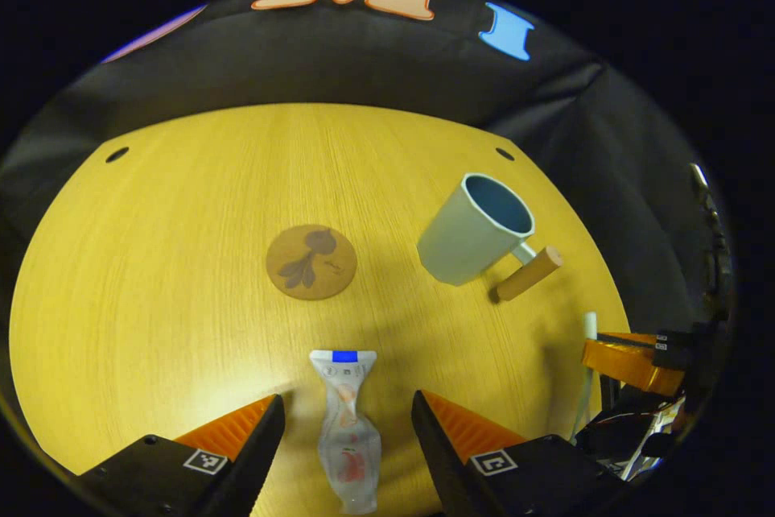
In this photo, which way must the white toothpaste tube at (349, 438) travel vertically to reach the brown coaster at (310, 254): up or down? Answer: Up
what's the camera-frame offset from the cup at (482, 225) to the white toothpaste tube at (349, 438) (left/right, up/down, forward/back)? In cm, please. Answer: 9.7 centimeters left, 16.7 centimeters down, 1.9 centimeters back
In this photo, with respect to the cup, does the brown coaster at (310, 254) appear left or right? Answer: Left
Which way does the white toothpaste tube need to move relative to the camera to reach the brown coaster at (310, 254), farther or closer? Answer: Farther
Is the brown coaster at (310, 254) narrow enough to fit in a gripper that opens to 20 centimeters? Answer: Yes
